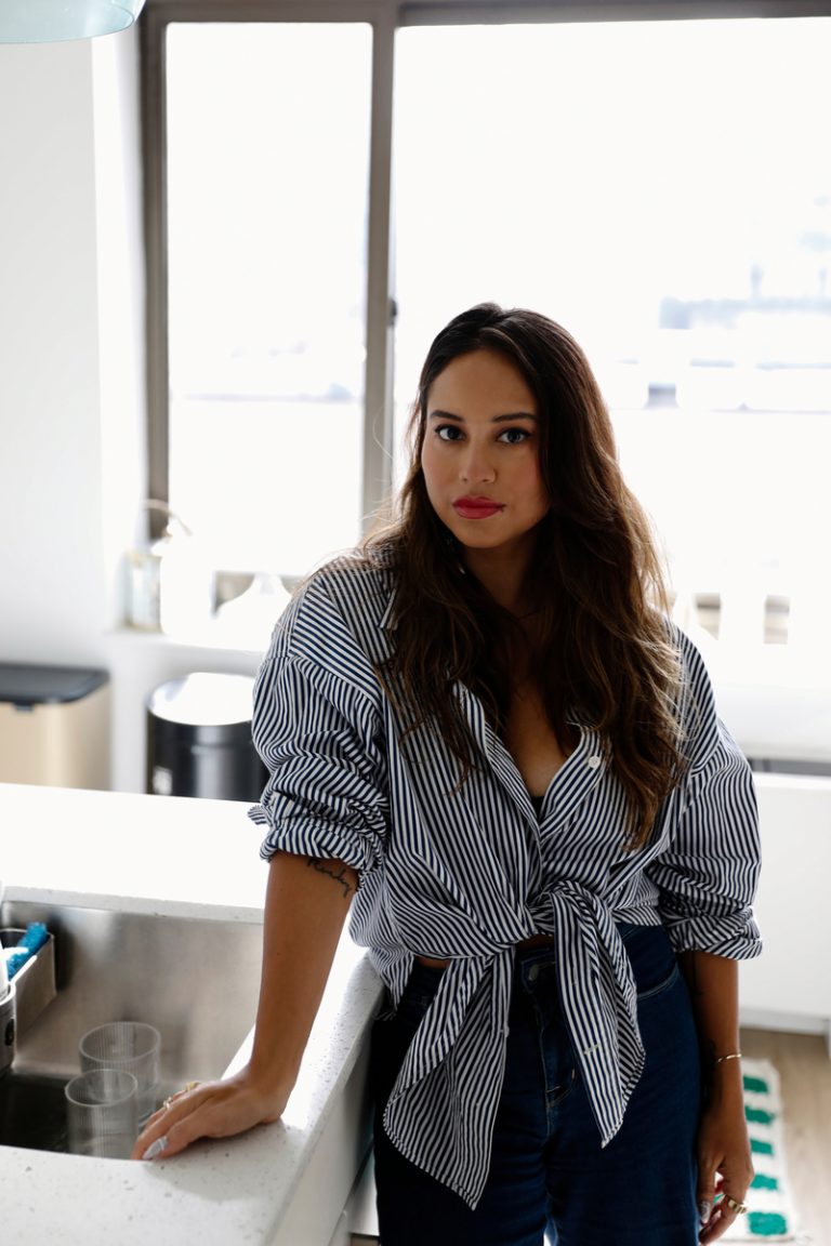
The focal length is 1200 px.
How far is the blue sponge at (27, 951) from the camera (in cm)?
130.5
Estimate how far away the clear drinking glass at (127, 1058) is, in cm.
125.4
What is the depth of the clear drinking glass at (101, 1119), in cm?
116.0
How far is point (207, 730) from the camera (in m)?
2.732
